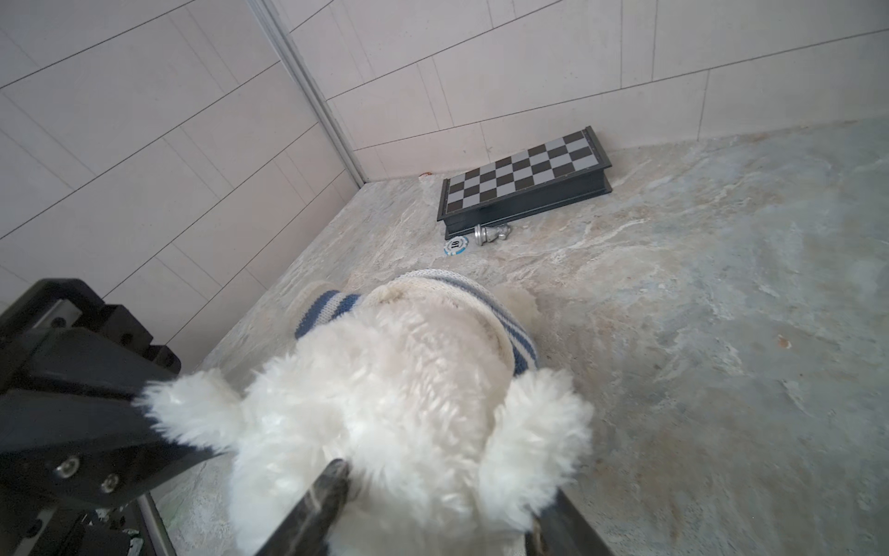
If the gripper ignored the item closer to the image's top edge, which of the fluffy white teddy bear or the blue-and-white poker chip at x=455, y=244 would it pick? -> the fluffy white teddy bear
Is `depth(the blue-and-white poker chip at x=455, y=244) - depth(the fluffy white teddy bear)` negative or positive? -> positive
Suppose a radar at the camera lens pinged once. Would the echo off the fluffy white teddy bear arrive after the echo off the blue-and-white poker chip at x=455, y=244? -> no
